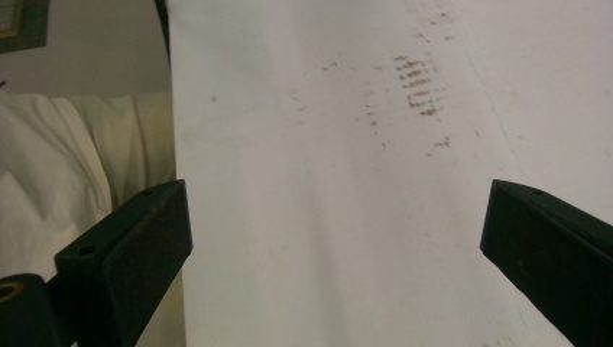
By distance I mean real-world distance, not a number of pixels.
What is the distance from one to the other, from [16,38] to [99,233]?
1596mm

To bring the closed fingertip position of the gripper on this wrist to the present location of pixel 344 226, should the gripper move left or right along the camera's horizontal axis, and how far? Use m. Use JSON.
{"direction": "right", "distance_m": 0.023}

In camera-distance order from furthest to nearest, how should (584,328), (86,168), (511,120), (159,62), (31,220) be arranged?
(159,62) > (86,168) > (31,220) > (511,120) > (584,328)

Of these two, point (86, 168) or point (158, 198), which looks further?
point (86, 168)

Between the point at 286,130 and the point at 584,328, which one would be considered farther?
the point at 286,130

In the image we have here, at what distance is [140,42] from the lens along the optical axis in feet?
3.814

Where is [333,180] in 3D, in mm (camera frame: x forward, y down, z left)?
(271, 6, -24)

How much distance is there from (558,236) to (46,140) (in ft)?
1.504

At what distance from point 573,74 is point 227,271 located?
379 mm

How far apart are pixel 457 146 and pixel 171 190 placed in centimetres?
26.5

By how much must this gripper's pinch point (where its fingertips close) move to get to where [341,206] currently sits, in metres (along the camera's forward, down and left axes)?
(0.151, 0.021, -0.021)

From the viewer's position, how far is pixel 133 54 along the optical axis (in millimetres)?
1144

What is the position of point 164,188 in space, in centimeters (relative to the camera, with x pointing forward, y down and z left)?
(8.6, 0.4, 3.9)

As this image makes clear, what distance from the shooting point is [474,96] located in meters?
0.302

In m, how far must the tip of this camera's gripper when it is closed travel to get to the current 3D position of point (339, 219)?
0.151

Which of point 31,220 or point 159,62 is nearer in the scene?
point 31,220

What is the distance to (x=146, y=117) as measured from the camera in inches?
16.90

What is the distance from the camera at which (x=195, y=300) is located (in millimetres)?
236

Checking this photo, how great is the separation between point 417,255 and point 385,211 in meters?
0.042

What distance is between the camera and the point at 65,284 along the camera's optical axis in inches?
2.29

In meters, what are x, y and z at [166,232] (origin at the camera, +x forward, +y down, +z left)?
(0.080, 0.015, 0.036)

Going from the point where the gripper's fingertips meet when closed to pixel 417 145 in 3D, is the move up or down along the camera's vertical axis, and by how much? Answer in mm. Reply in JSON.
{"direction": "up", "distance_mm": 32}

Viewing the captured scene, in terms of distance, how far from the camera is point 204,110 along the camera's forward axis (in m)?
0.292

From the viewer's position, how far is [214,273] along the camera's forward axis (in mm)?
243

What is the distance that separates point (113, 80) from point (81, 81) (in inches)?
4.40

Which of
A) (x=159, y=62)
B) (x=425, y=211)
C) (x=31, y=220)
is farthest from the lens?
(x=159, y=62)

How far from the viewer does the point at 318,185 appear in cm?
26.9
